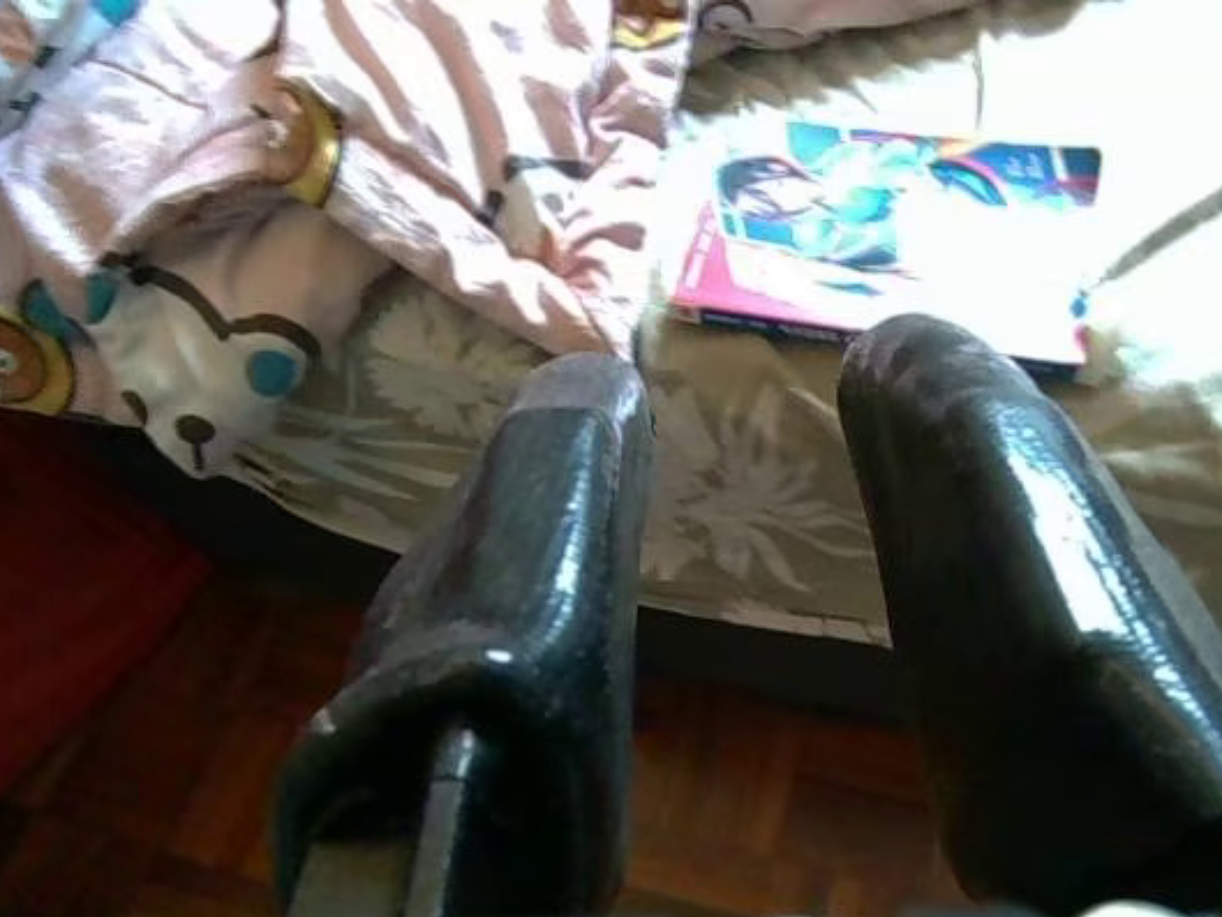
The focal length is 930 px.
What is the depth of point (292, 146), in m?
0.460
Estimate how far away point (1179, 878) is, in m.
0.070
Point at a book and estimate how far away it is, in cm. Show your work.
Location: (835, 229)
Edges: (698, 222), (1085, 259)
Span in pixels = √((1085 − 698)² + (259 − 222)²) = 389 px
Actual span ≈ 20.5 cm
Depth = focal length × actual span / span in pixels = 930 × 20.5 / 389 = 49.0 cm
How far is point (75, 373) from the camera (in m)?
0.558
